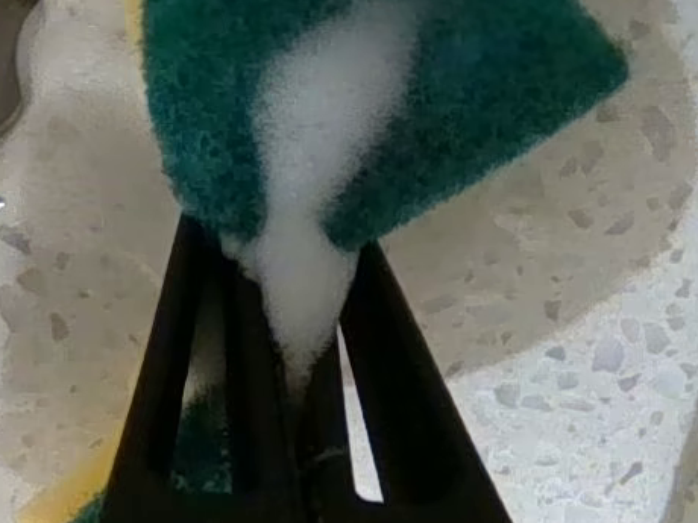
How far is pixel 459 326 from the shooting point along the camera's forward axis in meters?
0.14

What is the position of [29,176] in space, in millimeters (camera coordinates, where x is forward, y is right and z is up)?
(125, -43, 11)

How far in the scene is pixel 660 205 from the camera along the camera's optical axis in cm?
14.6

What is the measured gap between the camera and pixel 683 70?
141mm

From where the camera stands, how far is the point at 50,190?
0.13 m

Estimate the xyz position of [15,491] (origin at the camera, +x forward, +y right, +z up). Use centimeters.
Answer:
(13.7, -4.9, -3.4)

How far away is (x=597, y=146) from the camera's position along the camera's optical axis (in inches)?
5.57

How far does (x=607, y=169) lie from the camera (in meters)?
0.14

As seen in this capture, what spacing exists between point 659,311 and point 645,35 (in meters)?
0.04

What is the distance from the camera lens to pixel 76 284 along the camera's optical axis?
0.428 ft

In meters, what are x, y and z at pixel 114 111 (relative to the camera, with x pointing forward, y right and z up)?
(0.125, -0.031, 0.020)

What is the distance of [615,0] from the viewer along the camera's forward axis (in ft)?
0.45

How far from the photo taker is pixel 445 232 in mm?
140
